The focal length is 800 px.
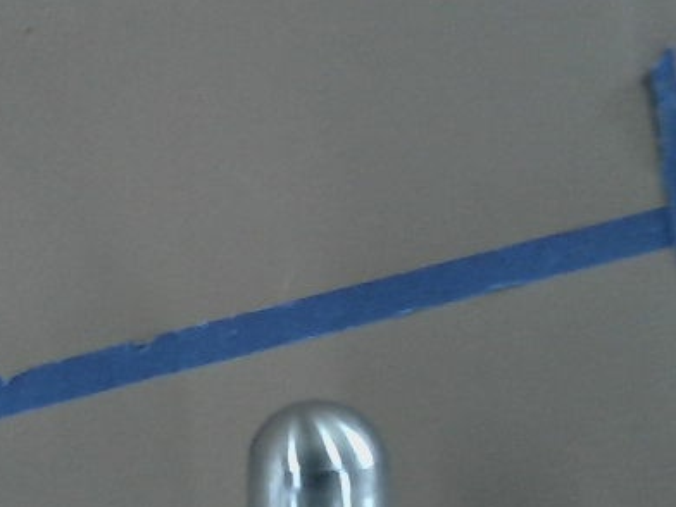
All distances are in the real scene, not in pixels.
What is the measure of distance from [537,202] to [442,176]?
0.02m

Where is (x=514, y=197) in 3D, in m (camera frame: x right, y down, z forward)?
(0.040, -0.013, 0.190)

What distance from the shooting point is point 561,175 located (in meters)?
0.19

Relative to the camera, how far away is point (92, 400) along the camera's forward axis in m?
0.18

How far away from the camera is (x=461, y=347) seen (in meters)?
0.19

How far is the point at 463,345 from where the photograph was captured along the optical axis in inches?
7.39

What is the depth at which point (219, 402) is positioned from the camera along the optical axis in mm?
180

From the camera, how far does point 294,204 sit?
184mm

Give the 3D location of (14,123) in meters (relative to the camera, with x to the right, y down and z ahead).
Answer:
(-0.073, -0.030, 0.178)

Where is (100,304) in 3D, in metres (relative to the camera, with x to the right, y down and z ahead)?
(-0.054, 0.011, 0.178)

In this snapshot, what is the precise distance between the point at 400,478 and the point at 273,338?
0.142 feet

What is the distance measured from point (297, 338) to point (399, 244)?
0.03m

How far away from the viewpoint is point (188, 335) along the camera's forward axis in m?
0.18

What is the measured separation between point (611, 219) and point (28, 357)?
13.9 centimetres

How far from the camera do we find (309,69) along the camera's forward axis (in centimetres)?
18.6

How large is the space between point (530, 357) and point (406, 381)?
0.097 feet

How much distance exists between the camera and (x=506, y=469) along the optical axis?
187 millimetres

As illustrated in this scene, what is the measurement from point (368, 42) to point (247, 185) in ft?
0.14
